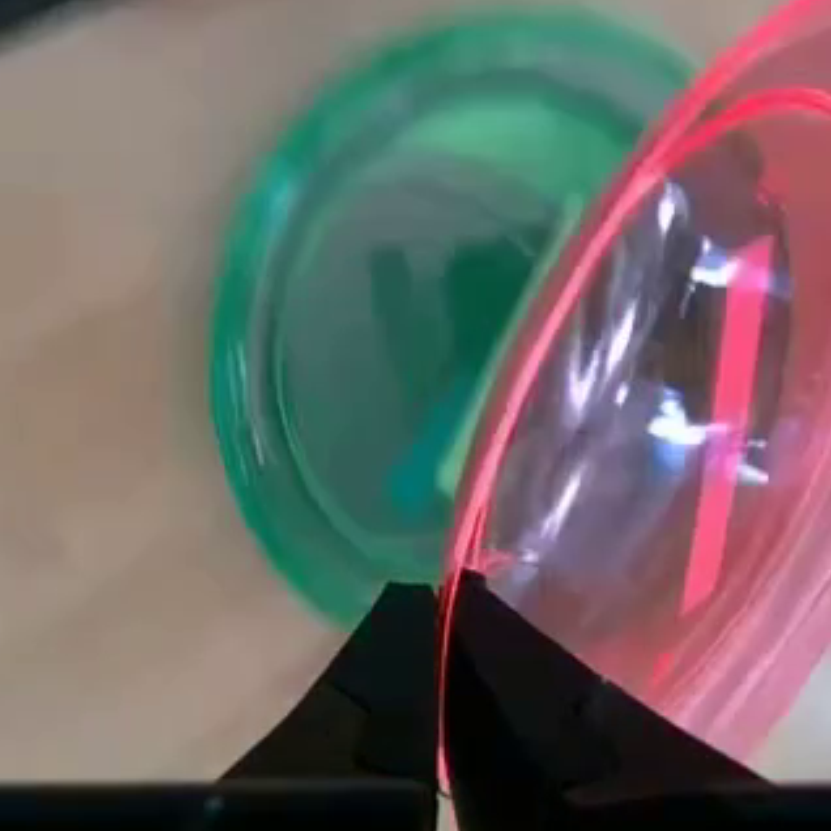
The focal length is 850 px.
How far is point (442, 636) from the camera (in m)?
0.087
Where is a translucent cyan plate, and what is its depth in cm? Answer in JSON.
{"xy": [427, 179], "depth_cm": 20.1}
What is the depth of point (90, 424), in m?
0.186
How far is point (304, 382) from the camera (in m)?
0.200
